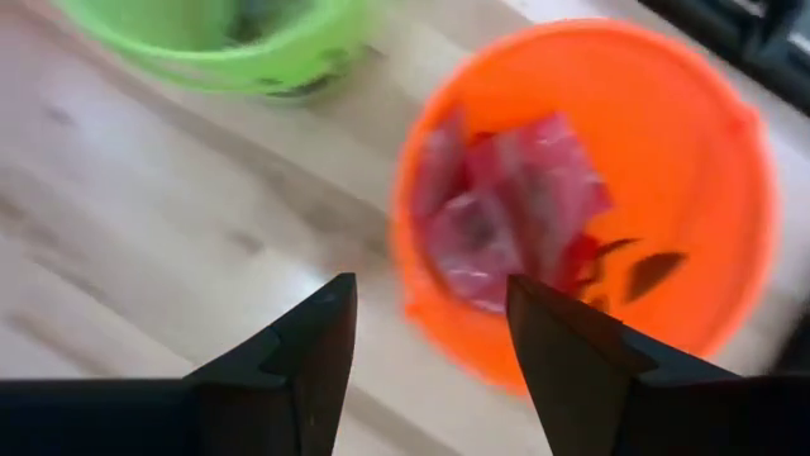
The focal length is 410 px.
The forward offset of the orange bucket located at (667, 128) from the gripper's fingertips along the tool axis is 94 millimetres.
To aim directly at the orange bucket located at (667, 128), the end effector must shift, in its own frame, up.
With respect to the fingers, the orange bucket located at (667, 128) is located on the right.
